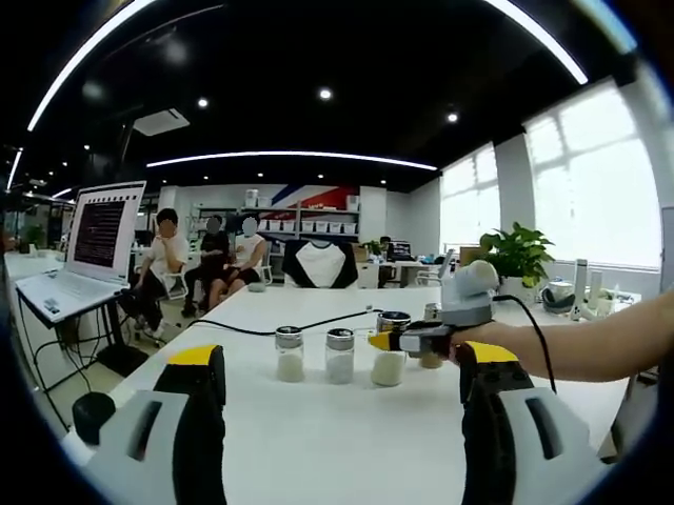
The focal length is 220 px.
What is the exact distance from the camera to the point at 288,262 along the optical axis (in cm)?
125.4

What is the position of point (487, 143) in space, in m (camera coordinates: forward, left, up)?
(2.587, -2.183, 1.633)

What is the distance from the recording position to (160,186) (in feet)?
14.626

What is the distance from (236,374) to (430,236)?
4756 millimetres

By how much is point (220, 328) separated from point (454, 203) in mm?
4142

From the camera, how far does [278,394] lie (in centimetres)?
27.2

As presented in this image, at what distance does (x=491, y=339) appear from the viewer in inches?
7.39

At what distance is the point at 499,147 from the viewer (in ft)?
7.587

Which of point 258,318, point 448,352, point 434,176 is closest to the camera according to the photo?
point 448,352

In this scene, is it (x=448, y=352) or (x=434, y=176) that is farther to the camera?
(x=434, y=176)

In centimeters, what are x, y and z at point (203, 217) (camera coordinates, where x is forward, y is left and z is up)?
(483.5, 362.9, 84.7)

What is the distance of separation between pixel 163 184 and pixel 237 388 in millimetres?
6801

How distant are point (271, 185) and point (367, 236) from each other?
104.10 inches

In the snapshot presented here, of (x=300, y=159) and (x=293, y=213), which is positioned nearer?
(x=300, y=159)

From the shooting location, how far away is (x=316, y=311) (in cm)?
72.2

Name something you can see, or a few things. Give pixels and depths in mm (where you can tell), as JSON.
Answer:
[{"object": "open laptop", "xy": [90, 250]}, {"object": "white worktop", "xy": [316, 421], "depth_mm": 221}, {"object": "leafy potted plant", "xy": [516, 258], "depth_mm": 696}]

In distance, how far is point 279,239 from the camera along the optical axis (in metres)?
4.851

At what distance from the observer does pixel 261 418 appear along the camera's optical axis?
0.689 feet
